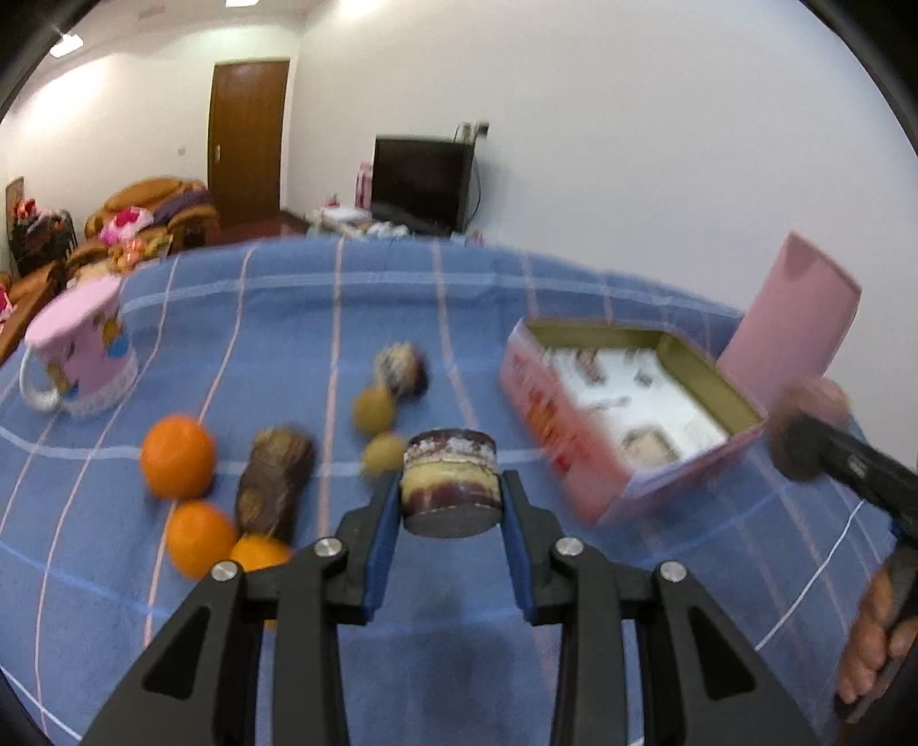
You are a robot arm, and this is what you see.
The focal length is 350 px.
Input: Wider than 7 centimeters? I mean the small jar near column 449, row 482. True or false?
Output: false
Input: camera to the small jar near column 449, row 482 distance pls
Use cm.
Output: 9.8
